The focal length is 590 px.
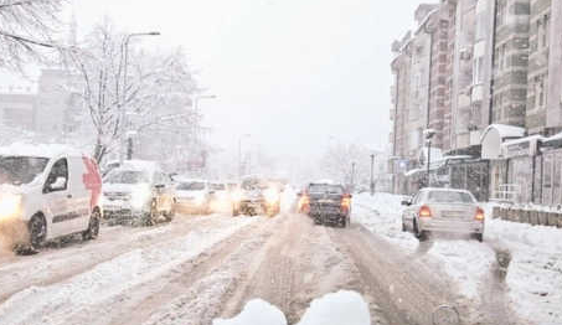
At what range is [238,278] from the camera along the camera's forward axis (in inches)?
287

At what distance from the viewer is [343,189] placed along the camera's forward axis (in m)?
18.1

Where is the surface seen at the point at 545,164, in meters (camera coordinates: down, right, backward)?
(0.03, 3.97, -8.95)

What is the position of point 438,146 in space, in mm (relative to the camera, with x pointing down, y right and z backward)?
(-331, 3417, -12881)

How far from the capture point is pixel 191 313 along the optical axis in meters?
5.29

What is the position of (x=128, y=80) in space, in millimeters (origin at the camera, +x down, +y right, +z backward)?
(-1281, -2378, -9135)

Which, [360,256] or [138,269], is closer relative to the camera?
[138,269]

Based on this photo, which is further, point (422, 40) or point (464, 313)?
point (422, 40)

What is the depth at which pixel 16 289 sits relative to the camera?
6.16m

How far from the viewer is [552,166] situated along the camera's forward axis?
8.62 metres

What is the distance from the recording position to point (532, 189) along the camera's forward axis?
8806mm

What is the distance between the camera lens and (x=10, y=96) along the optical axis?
372 inches

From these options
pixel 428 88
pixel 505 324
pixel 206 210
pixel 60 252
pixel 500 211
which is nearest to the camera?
pixel 505 324

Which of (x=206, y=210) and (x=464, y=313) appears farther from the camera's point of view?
(x=206, y=210)

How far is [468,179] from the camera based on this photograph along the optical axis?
526 inches

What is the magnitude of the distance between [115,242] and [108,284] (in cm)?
492

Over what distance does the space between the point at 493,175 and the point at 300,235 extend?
4.24 meters

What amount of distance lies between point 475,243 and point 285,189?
27.2 ft

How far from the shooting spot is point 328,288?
678cm

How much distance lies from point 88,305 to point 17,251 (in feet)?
13.8

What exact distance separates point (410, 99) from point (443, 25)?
3.35 meters

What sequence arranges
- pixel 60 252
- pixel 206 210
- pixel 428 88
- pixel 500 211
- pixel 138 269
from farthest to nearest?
pixel 206 210 > pixel 428 88 > pixel 500 211 > pixel 60 252 > pixel 138 269

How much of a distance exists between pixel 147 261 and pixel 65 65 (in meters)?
3.94
